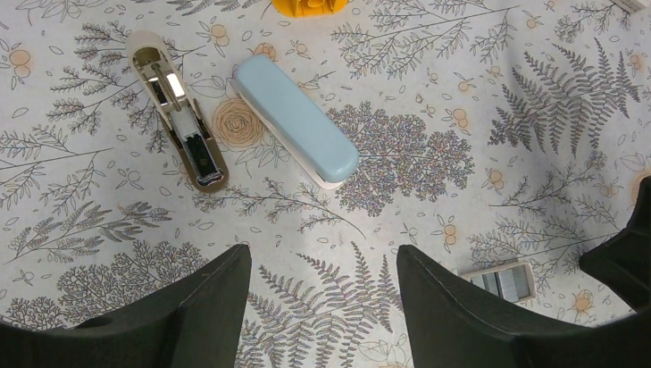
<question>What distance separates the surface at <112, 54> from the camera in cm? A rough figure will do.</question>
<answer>About 29 cm from the camera.</answer>
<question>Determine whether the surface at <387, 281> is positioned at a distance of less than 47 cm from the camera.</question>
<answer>yes</answer>
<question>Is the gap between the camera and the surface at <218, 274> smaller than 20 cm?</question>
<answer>yes</answer>
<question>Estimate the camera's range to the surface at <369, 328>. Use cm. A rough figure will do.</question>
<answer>Its depth is about 29 cm.</answer>
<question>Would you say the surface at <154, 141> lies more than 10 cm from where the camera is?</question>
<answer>yes</answer>
